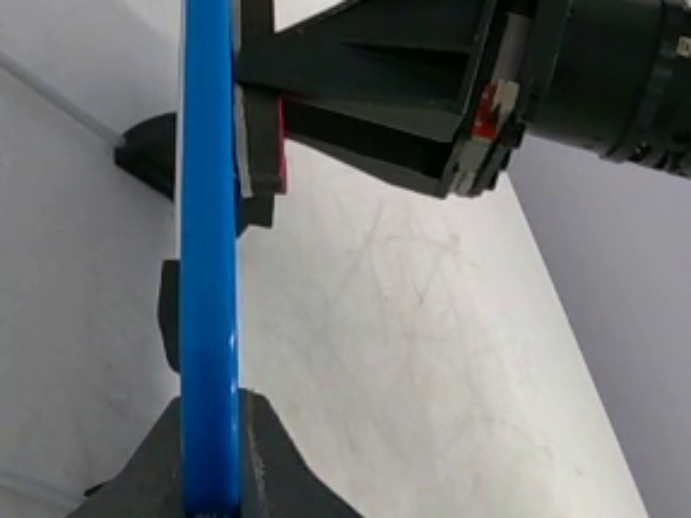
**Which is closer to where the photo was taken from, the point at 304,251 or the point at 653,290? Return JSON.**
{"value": "point at 304,251"}

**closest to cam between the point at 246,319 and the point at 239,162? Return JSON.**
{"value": "point at 239,162"}

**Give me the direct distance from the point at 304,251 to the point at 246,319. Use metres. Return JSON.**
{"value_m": 0.077}

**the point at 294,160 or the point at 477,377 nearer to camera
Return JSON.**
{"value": "point at 294,160"}

